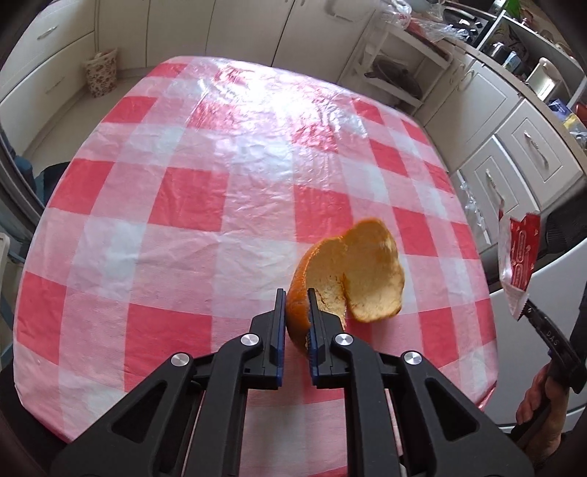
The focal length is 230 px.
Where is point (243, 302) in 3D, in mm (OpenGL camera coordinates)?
(-30, -39, -134)

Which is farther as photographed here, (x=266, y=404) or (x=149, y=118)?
(x=149, y=118)

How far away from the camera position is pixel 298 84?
290 mm

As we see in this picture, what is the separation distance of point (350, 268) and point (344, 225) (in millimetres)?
56

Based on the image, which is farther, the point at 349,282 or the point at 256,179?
the point at 256,179

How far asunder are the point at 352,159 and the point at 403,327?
0.179m

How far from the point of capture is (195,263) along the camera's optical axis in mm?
135

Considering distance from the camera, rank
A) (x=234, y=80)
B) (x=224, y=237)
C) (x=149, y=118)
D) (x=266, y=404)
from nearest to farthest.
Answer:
(x=266, y=404) < (x=224, y=237) < (x=149, y=118) < (x=234, y=80)

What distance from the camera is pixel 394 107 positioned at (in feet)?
3.093

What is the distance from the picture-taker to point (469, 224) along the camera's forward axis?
24.74 inches

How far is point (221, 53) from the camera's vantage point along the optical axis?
0.837 m

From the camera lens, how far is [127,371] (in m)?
0.089

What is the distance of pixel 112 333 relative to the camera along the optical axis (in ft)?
0.313

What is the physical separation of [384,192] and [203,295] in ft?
0.659

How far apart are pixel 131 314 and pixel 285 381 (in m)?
0.102

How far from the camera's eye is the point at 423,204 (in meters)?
0.245

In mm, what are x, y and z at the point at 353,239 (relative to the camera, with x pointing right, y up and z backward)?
(41, 0, -145)
